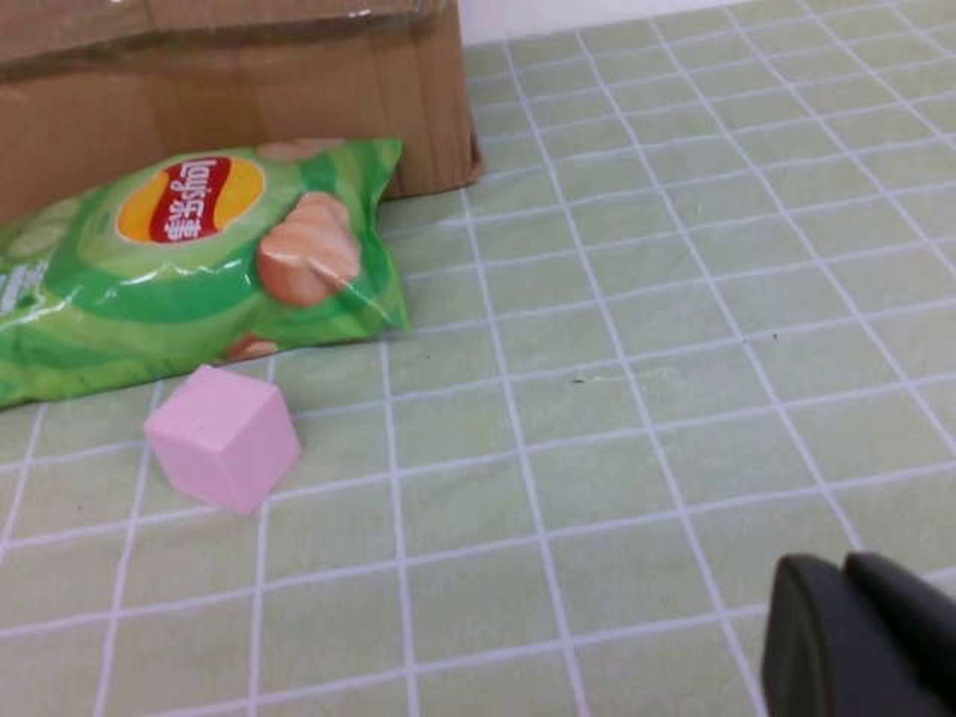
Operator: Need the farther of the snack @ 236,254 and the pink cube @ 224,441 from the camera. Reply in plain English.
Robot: Probably the snack.
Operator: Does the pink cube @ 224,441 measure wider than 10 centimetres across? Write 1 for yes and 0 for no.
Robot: 0
